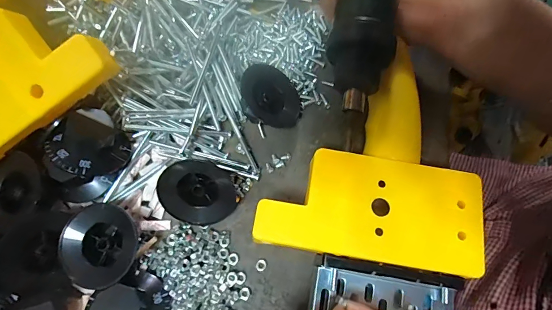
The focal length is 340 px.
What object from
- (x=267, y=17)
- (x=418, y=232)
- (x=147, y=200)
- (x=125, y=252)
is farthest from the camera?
(x=267, y=17)

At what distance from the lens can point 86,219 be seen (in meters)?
0.21

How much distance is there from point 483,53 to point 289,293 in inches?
8.03

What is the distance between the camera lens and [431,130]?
0.26m

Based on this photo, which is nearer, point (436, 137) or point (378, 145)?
point (378, 145)

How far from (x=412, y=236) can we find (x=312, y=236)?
0.181ft

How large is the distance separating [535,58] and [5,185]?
0.36 m

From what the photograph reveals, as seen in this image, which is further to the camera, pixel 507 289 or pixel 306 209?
pixel 507 289

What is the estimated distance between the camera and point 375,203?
19.4 cm

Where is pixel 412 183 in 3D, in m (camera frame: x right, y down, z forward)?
(0.079, 0.016, 0.199)

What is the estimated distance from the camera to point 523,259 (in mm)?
301

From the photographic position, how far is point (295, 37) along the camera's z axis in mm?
278

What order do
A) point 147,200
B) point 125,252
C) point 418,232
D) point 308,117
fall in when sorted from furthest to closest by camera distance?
1. point 308,117
2. point 147,200
3. point 125,252
4. point 418,232

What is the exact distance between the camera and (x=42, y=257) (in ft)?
0.68

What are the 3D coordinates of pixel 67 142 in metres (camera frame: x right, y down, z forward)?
(-0.131, -0.008, 0.216)

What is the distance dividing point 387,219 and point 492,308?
0.565 feet

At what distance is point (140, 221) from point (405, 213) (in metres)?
0.17

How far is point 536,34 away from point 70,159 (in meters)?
0.31

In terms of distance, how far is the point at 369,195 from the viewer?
0.20 meters

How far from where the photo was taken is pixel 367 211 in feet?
0.63

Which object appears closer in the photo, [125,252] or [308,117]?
[125,252]

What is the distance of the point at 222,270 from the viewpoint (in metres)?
0.22

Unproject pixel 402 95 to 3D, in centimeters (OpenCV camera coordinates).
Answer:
(8.5, -3.9, 22.9)
